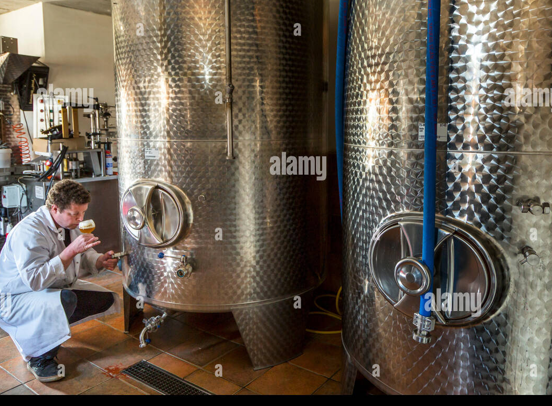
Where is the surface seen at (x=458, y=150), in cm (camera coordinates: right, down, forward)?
(70, -20, 169)

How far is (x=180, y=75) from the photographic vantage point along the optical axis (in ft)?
9.51

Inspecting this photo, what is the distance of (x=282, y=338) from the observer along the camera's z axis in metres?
3.26

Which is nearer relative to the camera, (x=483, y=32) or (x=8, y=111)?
(x=483, y=32)

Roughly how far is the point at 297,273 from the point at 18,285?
1914mm

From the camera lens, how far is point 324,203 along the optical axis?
11.7 feet

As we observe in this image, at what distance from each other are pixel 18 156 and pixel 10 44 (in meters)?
1.52

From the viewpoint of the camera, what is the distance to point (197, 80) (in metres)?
2.88

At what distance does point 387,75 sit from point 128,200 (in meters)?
2.06

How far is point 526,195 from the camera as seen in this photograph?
159cm

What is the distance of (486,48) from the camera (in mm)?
1593

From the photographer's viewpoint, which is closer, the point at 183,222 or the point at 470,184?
the point at 470,184

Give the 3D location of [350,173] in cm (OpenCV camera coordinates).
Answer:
(37, -14, 221)

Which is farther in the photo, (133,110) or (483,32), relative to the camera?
(133,110)

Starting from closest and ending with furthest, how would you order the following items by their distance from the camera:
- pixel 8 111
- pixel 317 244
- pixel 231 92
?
pixel 231 92
pixel 317 244
pixel 8 111

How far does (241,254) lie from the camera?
3.06m

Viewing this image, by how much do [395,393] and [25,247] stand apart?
97.2 inches

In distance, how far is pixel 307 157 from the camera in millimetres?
3241

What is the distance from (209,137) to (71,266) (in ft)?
4.86

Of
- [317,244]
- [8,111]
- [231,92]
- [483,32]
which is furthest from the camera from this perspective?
[8,111]

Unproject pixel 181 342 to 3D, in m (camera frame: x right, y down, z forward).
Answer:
(-0.73, 1.09, 3.58)

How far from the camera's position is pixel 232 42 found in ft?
9.32
